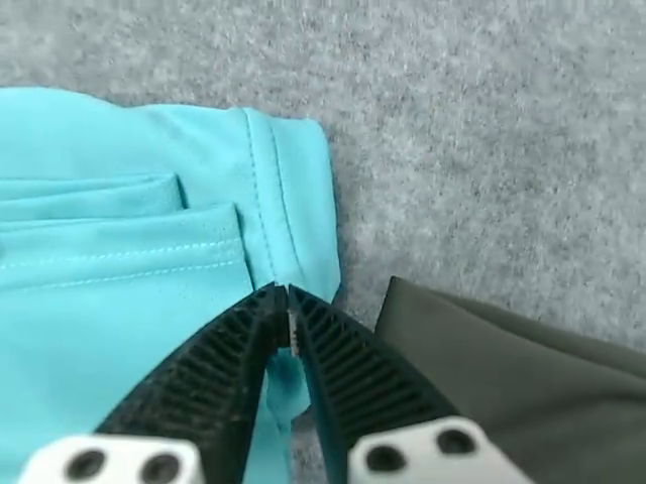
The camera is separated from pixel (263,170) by 0.143 metres.
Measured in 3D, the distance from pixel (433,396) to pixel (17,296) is 0.119 metres.
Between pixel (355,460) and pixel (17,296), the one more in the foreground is pixel (355,460).
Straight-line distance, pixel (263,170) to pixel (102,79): 0.062 metres.
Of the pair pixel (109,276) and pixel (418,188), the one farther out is pixel (418,188).
